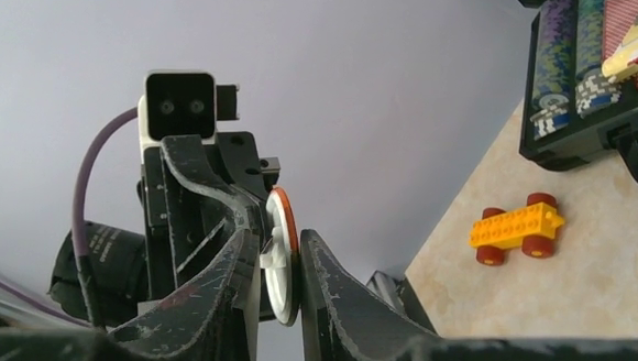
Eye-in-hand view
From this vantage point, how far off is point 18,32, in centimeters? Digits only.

57.2

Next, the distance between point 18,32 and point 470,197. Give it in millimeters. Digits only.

617

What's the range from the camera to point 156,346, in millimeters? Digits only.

64

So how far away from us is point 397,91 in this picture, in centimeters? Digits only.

66.5

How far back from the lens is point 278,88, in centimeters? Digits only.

64.1

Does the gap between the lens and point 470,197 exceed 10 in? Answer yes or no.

yes

